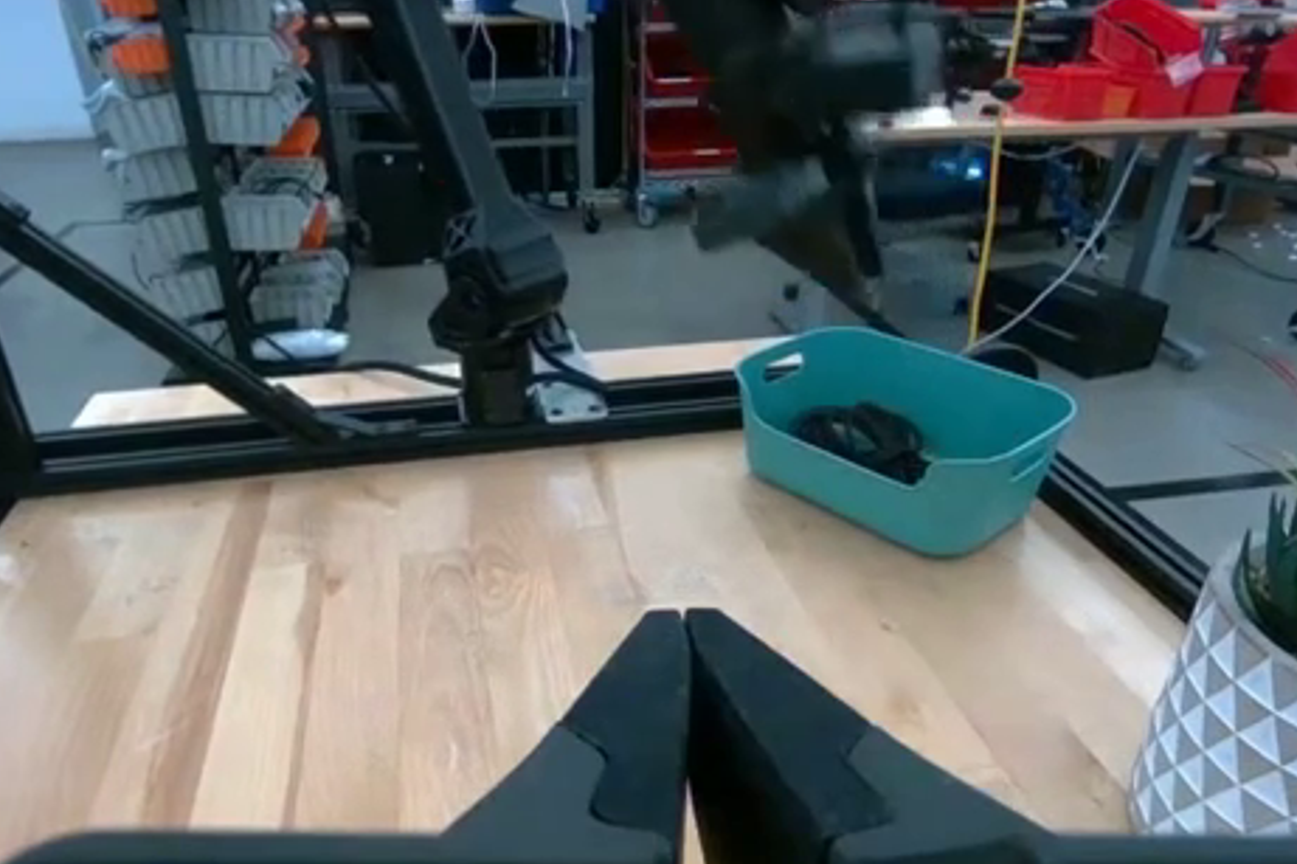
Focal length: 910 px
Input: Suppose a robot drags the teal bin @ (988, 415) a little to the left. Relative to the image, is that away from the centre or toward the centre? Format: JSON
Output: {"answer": "toward the centre"}
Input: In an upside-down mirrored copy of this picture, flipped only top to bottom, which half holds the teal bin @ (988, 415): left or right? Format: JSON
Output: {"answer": "right"}
